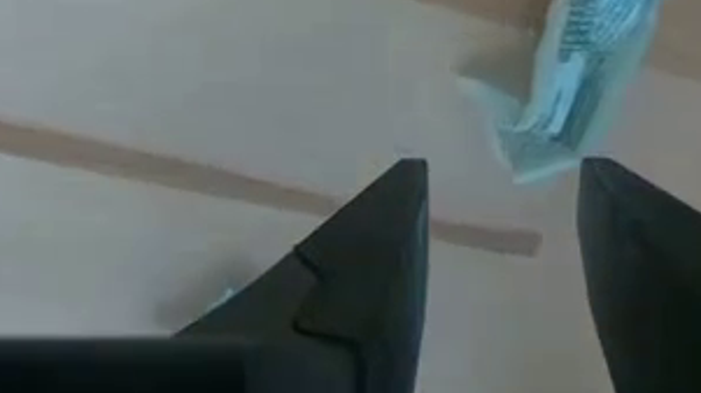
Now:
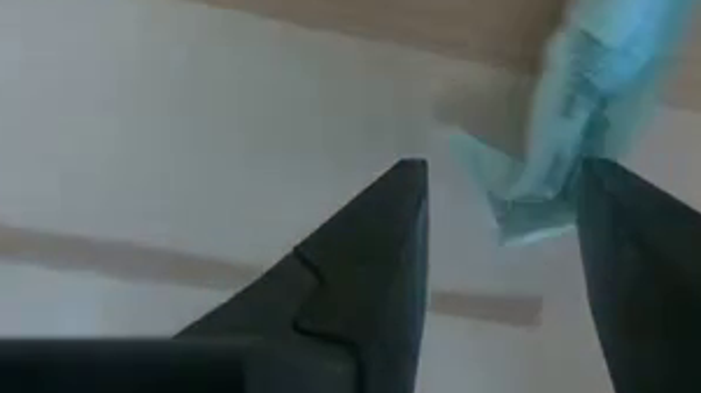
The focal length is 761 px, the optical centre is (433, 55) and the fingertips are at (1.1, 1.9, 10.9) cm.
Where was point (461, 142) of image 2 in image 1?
[472, 88]
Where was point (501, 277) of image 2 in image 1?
[506, 212]
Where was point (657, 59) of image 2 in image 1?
[641, 22]
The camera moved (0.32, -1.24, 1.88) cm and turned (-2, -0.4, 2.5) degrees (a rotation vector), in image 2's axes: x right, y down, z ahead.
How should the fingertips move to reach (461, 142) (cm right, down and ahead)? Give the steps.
In image 1: (472, 88)
Lens distortion: small
Corrected for the turn = (472, 88) rotated by (2, 0.4, -2.5) degrees = (478, 60)
Parallax in y = 60 - 142 = -82 px
Pixels from centre = 60 - 55 = 5 px
Depth = (focal length * move down - pixels from centre * move ahead) / parallax = (761 * (-1.24) - 5 * 1.88) / (-82) = (-943.64 - 9.4) / (-82) = -953.04 / (-82) = 11.6 cm
Right of the camera = (x - centre x) * depth / focal length = (461 - 433) * 11.6 / 761 = 0.4 cm
Down from the camera = (y - centre y) * depth / focal length = (142 - 55) * 11.6 / 761 = 1.3 cm
Offset = (right, down, depth) - fingertips = (0.4, 1.3, 11.6) - (1.1, 1.9, 10.9) = (-0.7, -0.6, 0.7) cm
Between the fingers? maybe
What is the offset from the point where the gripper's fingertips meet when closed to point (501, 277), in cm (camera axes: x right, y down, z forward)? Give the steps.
In image 1: (506, 212)
Lens distortion: small
Corrected for the turn = (506, 212) rotated by (2, 0.4, -2.5) degrees = (517, 181)
Parallax in y = 181 - 277 = -96 px
Pixels from centre = 181 - 55 = 126 px
Depth = (focal length * move down - pixels from centre * move ahead) / parallax = (761 * (-1.24) - 126 * 1.88) / (-96) = (-943.64 - 236.88) / (-96) = -1180.52 / (-96) = 12.3 cm
Right of the camera = (x - centre x) * depth / focal length = (501 - 433) * 12.3 / 761 = 1.1 cm
Down from the camera = (y - centre y) * depth / focal length = (277 - 55) * 12.3 / 761 = 3.6 cm
Offset = (right, down, depth) - fingertips = (1.1, 3.6, 12.3) - (1.1, 1.9, 10.9) = (0.0, 1.7, 1.4) cm
Between the fingers? no
